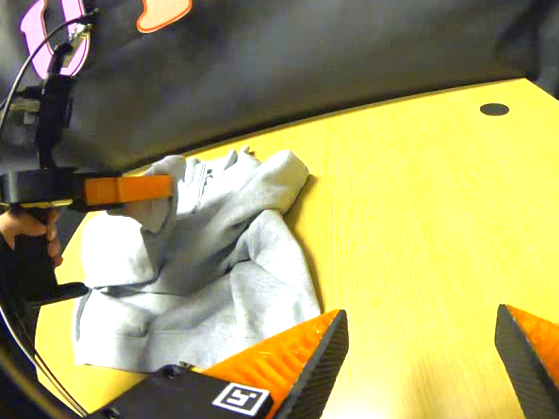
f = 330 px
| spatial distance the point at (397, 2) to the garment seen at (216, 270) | 0.57 m |
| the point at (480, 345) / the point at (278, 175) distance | 0.33 m |
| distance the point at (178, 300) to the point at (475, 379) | 0.33 m |
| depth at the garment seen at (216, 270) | 0.38 m |
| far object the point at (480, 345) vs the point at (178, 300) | the point at (178, 300) |
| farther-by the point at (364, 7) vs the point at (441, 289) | 0.20 m |
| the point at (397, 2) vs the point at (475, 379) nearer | the point at (475, 379) |
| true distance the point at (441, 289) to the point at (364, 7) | 0.54 m |
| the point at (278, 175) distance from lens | 0.42 m |
